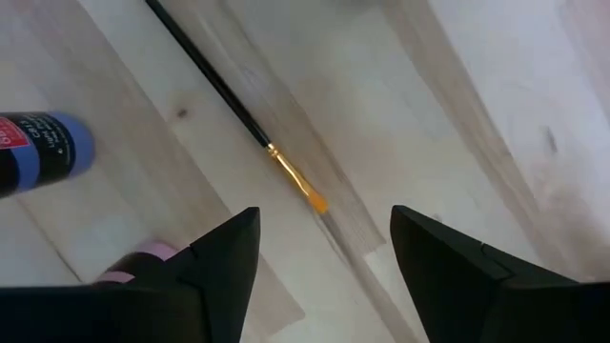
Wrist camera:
Would a 5 centimetres advance of the TCP along its approach vector fall short of the blue bottle? True or false?
Answer:
false
Where does the blue bottle lie vertically with respect to the gripper's line of approach, according to the wrist camera?
Answer:
2.0 centimetres up
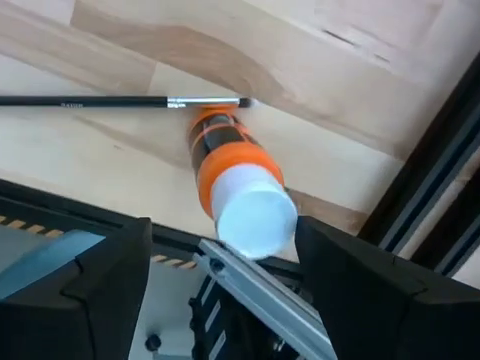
Where does the orange bottle at (238, 185) lie vertically with respect to the gripper's line of approach, according to the wrist camera?
Answer:
1.6 centimetres up
